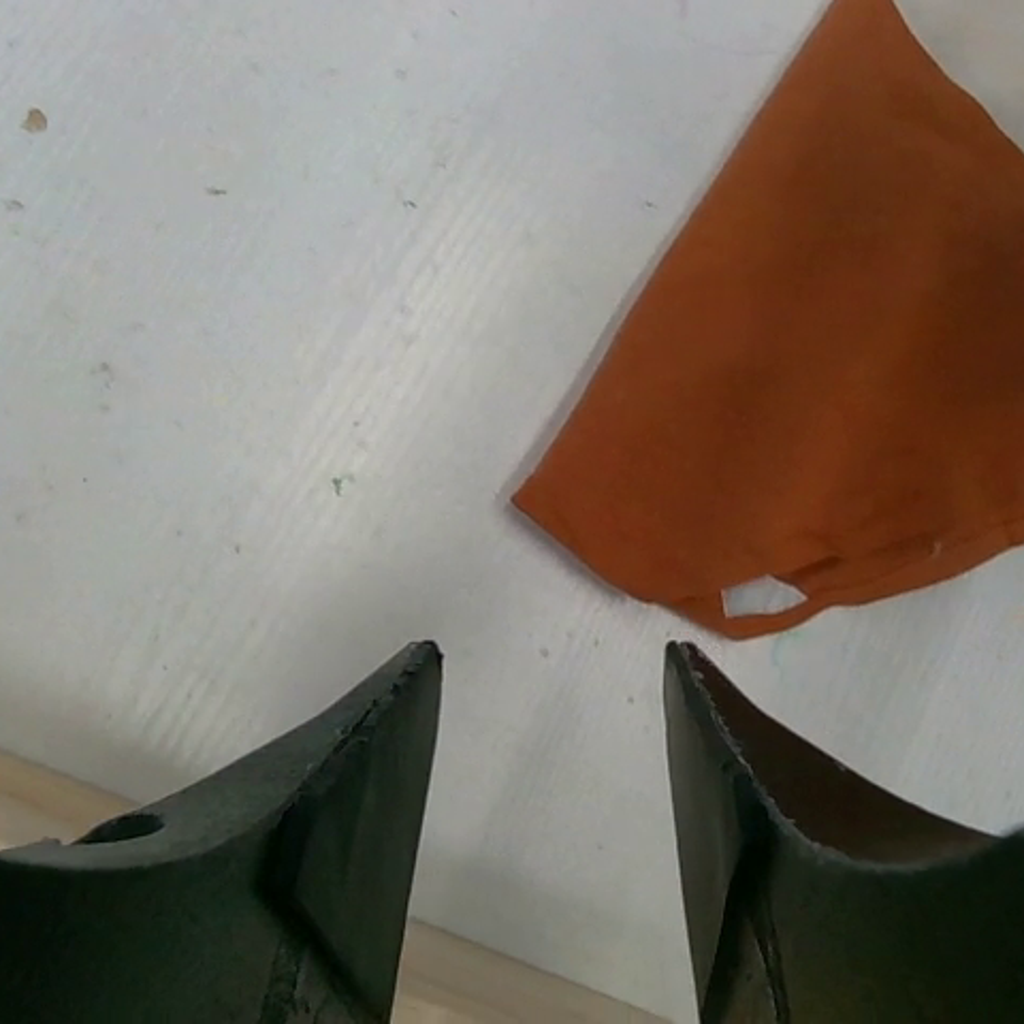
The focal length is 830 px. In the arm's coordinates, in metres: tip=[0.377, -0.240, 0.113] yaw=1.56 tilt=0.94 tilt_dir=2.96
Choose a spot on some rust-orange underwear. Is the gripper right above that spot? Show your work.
Rust-orange underwear: at (865, 363)
Where the gripper would land: (491, 629)
Error right in the image ≈ 0.120 m
Error up in the image ≈ 0.086 m
Image right, in the arm's axes = (cos(yaw), sin(yaw)) = (cos(1.56), sin(1.56)) = (0.011, 1.000)
Image up, in the arm's axes = (-sin(yaw), cos(yaw)) = (-1.000, 0.011)
Move = error right × image right + error up × image up = 0.120 × (0.011, 1.000) + 0.086 × (-1.000, 0.011) = (-0.085, 0.121) m
Target = tip + move = (0.377, -0.240) + (-0.085, 0.121) = (0.292, -0.119) m
Length of the move = √((-0.085)² + 0.121²) = 0.148 m
Lined up (within 0.02 m)? 0.148 ≥ 0.02, so no
